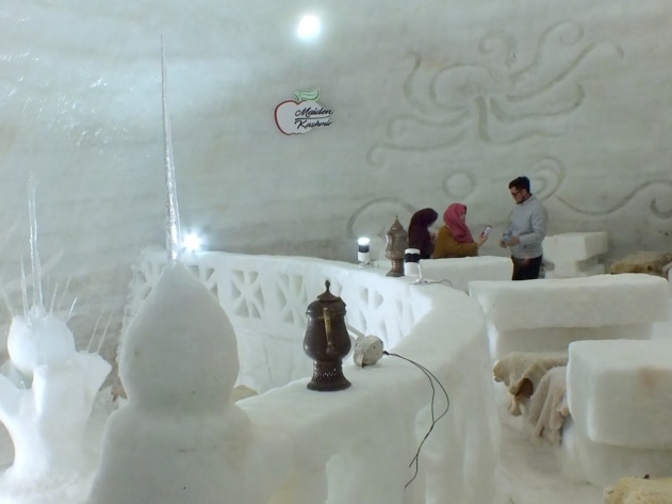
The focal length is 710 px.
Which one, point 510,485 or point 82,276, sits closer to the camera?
point 510,485

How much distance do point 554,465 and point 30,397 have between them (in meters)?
3.69

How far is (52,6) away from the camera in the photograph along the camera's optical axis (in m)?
6.49

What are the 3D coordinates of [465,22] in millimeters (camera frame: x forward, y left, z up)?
(8471, -1531, 2698)

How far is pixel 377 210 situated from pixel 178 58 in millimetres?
2975

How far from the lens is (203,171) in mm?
8779

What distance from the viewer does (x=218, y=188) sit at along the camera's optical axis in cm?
884

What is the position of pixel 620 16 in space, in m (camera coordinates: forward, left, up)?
(8.10, -3.20, 2.65)

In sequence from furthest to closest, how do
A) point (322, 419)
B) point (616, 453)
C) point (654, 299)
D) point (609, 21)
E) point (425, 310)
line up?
point (609, 21) > point (654, 299) > point (425, 310) > point (616, 453) > point (322, 419)

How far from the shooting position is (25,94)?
22.2 feet

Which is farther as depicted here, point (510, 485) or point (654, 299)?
point (654, 299)

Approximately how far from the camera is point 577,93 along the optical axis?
847 cm

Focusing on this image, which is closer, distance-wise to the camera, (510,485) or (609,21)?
(510,485)

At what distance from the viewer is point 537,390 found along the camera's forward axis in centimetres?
349

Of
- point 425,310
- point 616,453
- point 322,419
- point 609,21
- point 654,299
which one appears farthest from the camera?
point 609,21

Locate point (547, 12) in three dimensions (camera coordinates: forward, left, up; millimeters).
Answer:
(8300, -2444, 2763)

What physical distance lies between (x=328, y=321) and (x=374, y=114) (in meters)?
7.16

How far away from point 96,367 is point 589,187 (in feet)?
19.8

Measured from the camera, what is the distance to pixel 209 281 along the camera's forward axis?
297 inches

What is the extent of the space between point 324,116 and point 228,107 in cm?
117

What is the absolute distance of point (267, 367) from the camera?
6769mm

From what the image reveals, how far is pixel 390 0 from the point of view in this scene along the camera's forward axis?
826 cm

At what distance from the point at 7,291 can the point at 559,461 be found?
249 inches
